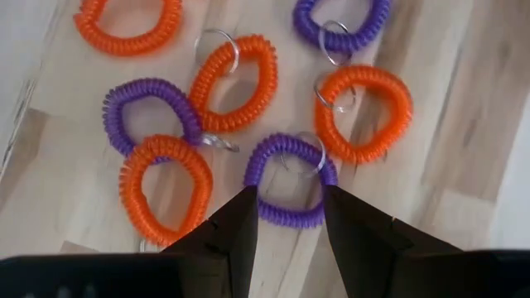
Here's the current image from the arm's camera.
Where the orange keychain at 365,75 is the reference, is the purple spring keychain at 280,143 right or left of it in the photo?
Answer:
Left.
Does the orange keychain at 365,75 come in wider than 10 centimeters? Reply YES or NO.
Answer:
NO.
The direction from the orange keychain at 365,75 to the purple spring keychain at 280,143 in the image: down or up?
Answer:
Down.
